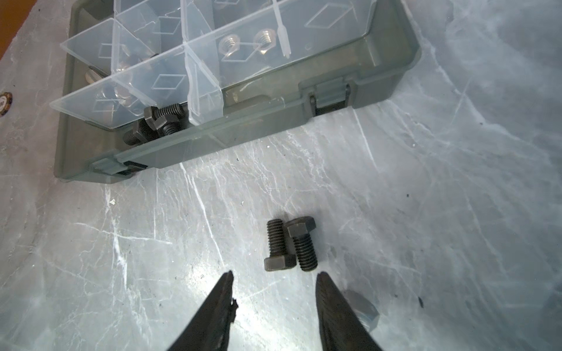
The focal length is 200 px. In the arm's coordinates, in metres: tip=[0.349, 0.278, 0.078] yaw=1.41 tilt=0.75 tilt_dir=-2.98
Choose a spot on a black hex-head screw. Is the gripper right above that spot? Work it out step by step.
Black hex-head screw: at (299, 227)
Spot straight below the gripper: (291, 263)
Gap right in the image ≈ 0.006 m
Gap up in the image ≈ 0.023 m
Image right, in the arm's axes = (cos(yaw), sin(yaw)) = (cos(1.41), sin(1.41)) = (0.160, 0.987)
Image up, in the arm's axes = (-sin(yaw), cos(yaw)) = (-0.987, 0.160)
Move = gap right × image right + gap up × image up = 0.006 × (0.160, 0.987) + 0.023 × (-0.987, 0.160) = (-0.022, 0.010) m
Goal = tip + move = (0.349, 0.278) + (-0.022, 0.010) = (0.327, 0.288) m
Length of the move = √((-0.022)² + 0.010²) = 0.024 m
Lined up (within 0.02 m)? 0.024 ≥ 0.02, so no
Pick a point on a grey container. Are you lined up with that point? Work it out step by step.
Grey container: at (352, 76)
Spot straight below the gripper: (291, 263)
Gap right in the image ≈ 0.047 m
Gap up in the image ≈ 0.109 m
Image right, in the arm's axes = (cos(yaw), sin(yaw)) = (cos(1.41), sin(1.41)) = (0.160, 0.987)
Image up, in the arm's axes = (-sin(yaw), cos(yaw)) = (-0.987, 0.160)
Move = gap right × image right + gap up × image up = 0.047 × (0.160, 0.987) + 0.109 × (-0.987, 0.160) = (-0.100, 0.064) m
Goal = tip + move = (0.349, 0.278) + (-0.100, 0.064) = (0.249, 0.342) m
Length of the move = √((-0.100)² + 0.064²) = 0.119 m
Lined up (within 0.02 m)? 0.119 ≥ 0.02, so no
